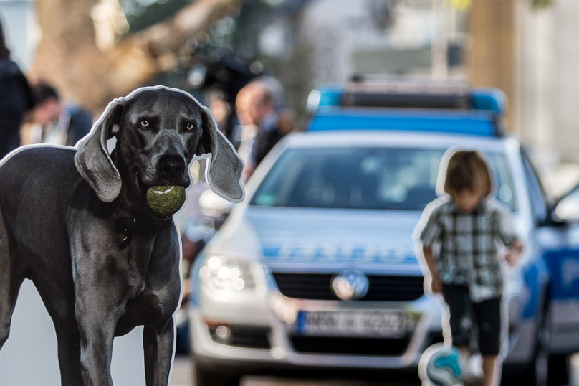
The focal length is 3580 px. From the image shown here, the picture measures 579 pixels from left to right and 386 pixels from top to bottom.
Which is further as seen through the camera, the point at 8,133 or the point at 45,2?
the point at 45,2

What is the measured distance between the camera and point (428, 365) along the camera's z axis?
1752 cm

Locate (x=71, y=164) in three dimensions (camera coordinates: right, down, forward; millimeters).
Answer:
(-599, -78, 9843)

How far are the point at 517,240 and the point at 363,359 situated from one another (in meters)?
4.06

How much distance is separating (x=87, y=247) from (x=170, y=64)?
1679 inches

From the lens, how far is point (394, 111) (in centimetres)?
2689

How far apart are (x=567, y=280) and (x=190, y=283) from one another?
251 centimetres

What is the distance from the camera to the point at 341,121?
26388 millimetres

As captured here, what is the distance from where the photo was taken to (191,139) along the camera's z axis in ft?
32.0

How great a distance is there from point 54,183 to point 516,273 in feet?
41.6

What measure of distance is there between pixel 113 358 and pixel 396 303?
1186 cm

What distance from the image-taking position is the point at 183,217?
10.2m

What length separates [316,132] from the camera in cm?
2592

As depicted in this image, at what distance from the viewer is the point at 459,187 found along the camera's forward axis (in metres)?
18.1

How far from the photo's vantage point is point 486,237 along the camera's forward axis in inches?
707

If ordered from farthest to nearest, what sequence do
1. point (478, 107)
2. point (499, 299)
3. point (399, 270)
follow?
point (478, 107), point (399, 270), point (499, 299)

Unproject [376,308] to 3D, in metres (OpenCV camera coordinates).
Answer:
(0.52, 0.70, 21.56)

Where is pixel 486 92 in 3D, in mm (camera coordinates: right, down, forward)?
(1529, -780, 27690)

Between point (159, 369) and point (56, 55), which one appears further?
point (56, 55)

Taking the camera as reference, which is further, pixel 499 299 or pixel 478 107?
pixel 478 107

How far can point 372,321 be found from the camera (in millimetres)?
21546

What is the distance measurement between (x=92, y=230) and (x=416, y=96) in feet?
60.4

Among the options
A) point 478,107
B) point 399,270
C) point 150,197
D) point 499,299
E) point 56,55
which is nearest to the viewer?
point 150,197
